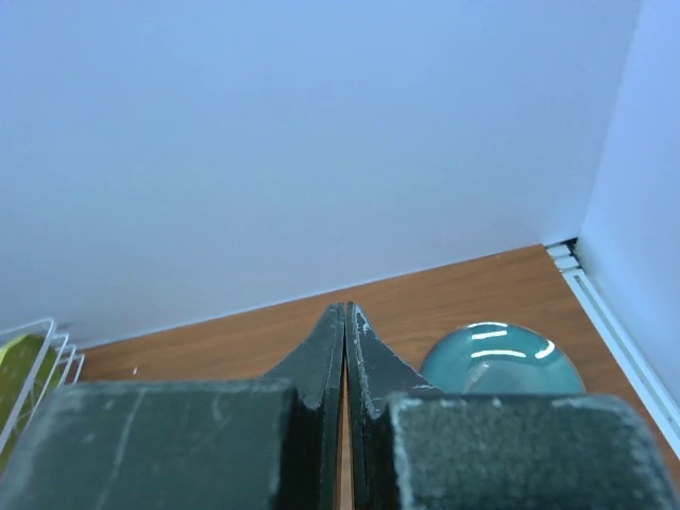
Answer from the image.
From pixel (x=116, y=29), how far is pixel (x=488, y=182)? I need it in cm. 51.0
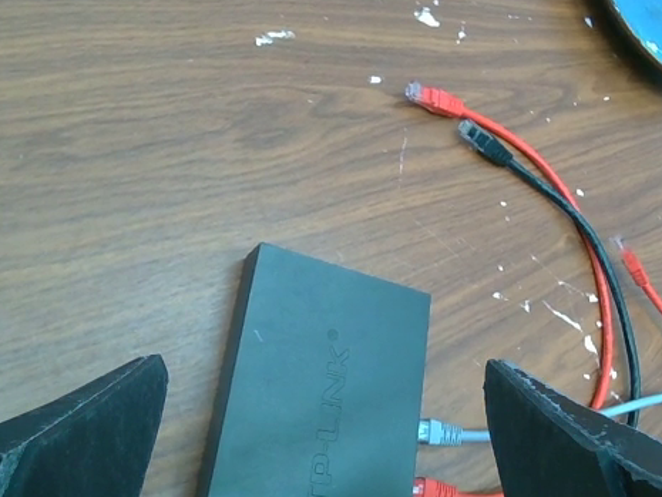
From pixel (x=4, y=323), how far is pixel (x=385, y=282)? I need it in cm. 17.5
